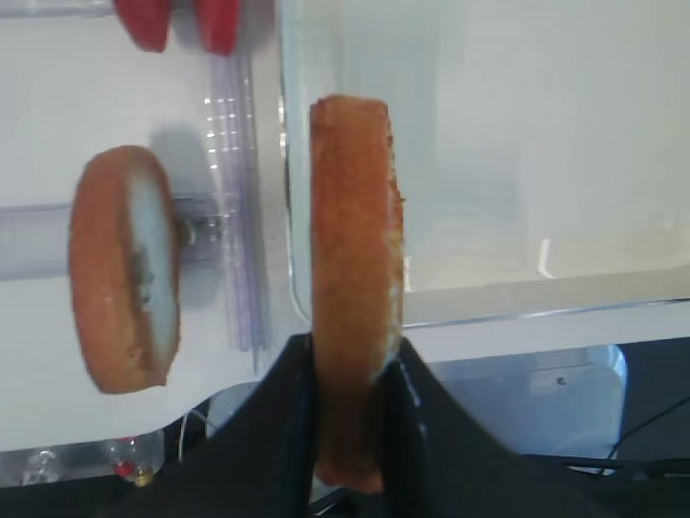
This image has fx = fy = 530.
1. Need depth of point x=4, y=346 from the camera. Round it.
27 centimeters
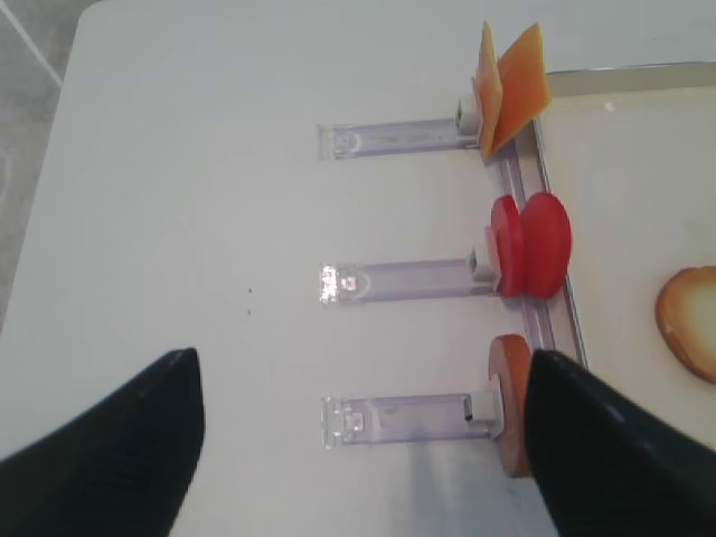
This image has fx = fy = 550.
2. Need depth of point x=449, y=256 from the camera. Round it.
48 centimeters
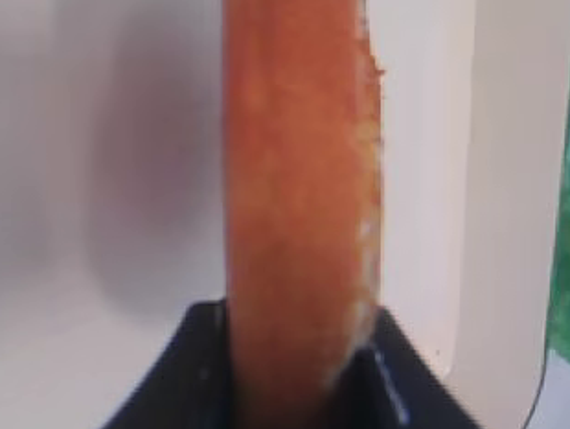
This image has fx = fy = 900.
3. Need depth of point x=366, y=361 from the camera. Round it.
10 centimeters
